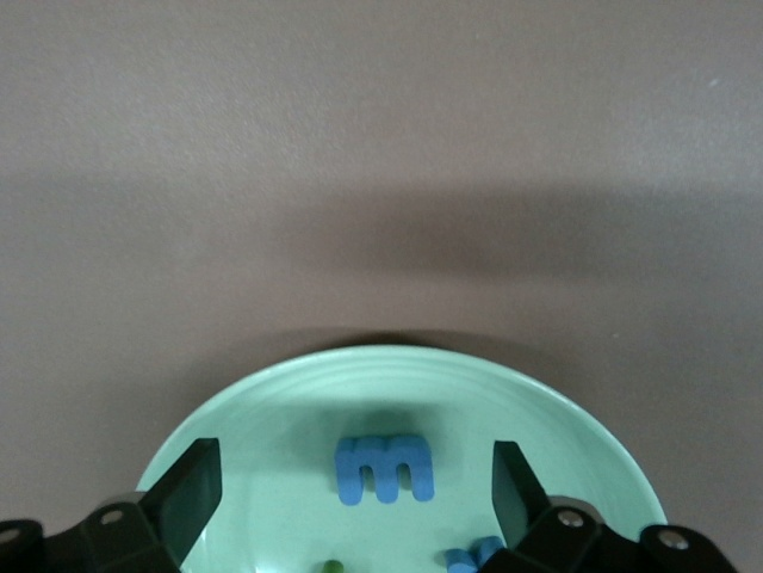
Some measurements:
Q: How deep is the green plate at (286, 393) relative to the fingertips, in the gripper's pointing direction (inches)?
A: 0.3 inches
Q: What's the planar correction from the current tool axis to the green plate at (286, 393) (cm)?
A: 2.6 centimetres to the left, then 2.4 centimetres up
